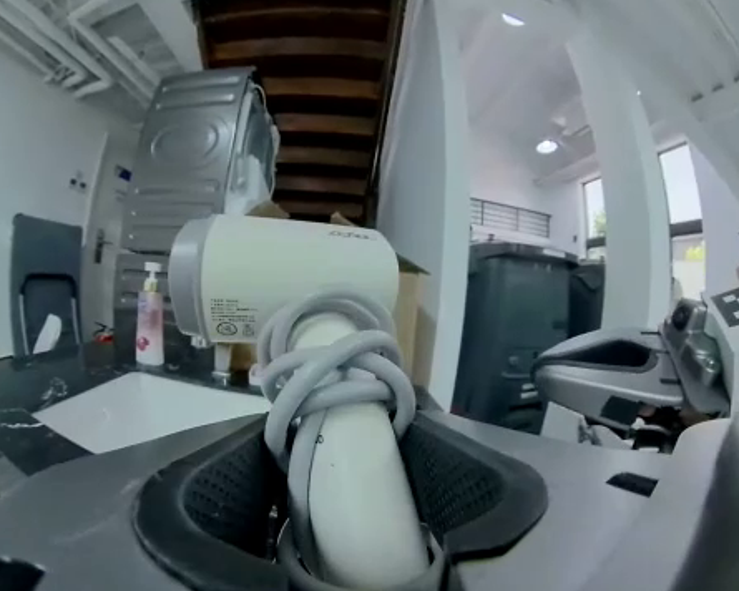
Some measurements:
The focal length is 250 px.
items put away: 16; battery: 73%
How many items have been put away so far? 16 items have been put away so far.
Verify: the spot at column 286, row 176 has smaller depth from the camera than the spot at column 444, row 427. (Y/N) N.
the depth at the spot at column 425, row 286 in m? Judging by eye, the spot at column 425, row 286 is 0.984 meters from the camera.
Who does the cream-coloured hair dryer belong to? I can't tell from the photo who owns the hair dryer.
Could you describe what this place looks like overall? It is a white-walled indoor area with a dark counter and white sink on the left and a wooden staircase seen from below. A cream hair dryer with a grey cord wound around its handle fills the foreground. Large dark bins and tall windows are on the right.
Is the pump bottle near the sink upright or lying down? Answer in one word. Upright
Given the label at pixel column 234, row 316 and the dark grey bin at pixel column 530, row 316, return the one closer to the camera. The nearer to the camera, of the label at pixel column 234, row 316 and the dark grey bin at pixel column 530, row 316, is the label.
